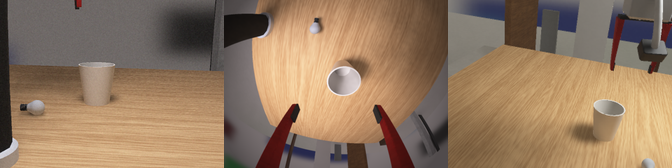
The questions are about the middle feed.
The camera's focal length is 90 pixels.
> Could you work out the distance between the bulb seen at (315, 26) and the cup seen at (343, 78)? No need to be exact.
17 cm
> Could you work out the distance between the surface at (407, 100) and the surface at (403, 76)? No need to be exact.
17 cm
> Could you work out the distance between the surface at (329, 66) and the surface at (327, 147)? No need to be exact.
165 cm
